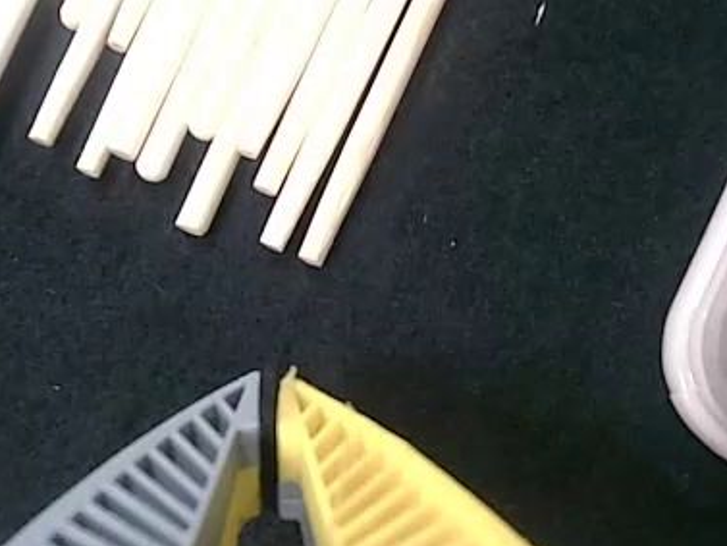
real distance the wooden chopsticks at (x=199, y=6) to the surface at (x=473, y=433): 92mm
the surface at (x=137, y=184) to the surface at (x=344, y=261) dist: 41mm
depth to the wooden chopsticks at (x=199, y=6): 163mm
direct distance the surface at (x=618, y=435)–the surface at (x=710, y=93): 63mm
